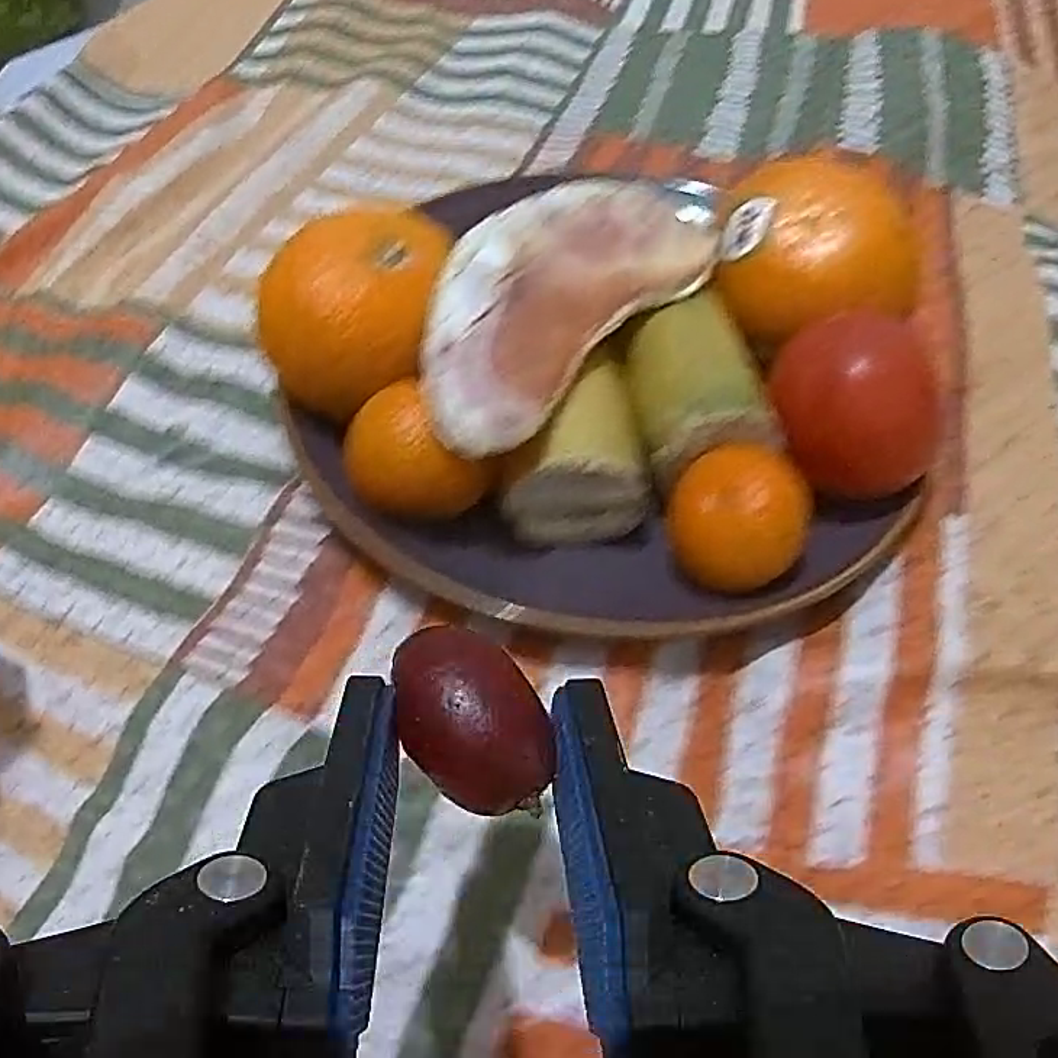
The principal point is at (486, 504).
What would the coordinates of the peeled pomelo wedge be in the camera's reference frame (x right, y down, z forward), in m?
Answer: [0.021, -0.054, 0.219]
